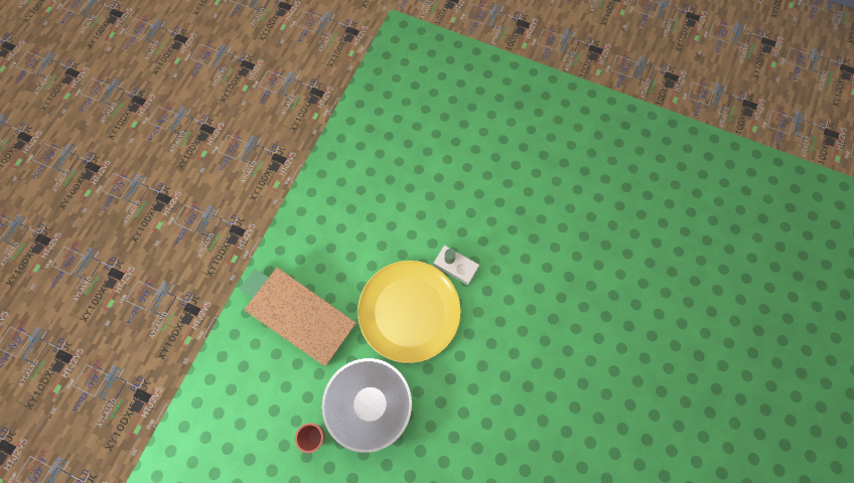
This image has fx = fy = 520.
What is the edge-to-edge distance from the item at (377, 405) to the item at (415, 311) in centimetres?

2.8

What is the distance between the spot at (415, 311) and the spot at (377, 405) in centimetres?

18.5

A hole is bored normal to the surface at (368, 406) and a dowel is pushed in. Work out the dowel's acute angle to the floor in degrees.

90

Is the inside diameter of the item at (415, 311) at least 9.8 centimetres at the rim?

Yep

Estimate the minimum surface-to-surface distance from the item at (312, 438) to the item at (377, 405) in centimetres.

0.8

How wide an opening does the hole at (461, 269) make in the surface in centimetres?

2.1

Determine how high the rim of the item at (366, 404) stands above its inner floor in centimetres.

4.9

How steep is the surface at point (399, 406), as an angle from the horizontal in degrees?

47

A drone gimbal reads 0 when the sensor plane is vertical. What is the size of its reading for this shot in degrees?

73

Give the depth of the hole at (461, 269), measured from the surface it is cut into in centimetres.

0.6

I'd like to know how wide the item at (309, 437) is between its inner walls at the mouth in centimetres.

4.1

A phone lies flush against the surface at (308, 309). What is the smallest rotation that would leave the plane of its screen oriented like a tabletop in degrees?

12

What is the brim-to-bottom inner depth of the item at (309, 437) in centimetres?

5.8

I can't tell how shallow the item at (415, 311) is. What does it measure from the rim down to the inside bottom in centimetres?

1.6

